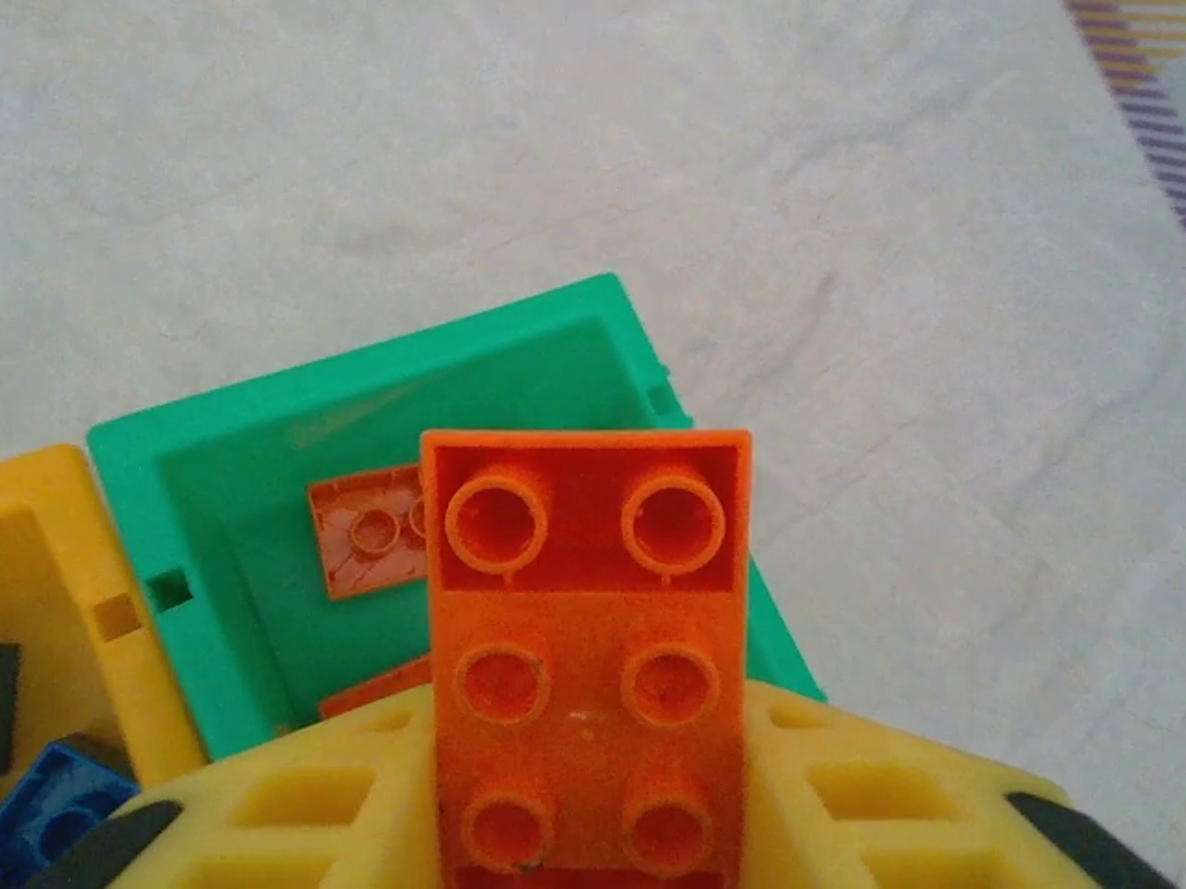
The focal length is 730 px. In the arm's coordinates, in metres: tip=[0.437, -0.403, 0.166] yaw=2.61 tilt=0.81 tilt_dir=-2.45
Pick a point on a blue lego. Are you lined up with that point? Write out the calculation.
Blue lego: at (67, 791)
Spot straight below the gripper: (588, 722)
Offset right in the picture ≈ -0.085 m
Offset up in the picture ≈ -0.019 m
Picture right, in the arm's axes = (cos(yaw), sin(yaw)) = (cos(2.61), sin(2.61)) = (-0.862, 0.507)
Picture up, in the arm's axes = (-sin(yaw), cos(yaw)) = (-0.507, -0.862)
Move = offset right * picture right + offset up * picture up = -0.085 * (-0.862, 0.507) + (-0.019) * (-0.507, -0.862) = (0.083, -0.027) m
Target = tip + move = (0.437, -0.403) + (0.083, -0.027) = (0.520, -0.430) m
Length of the move = sqrt(0.083^2 + (-0.027)^2) = 0.087 m
Lined up (within 0.02 m)? 0.087 >= 0.02, so no
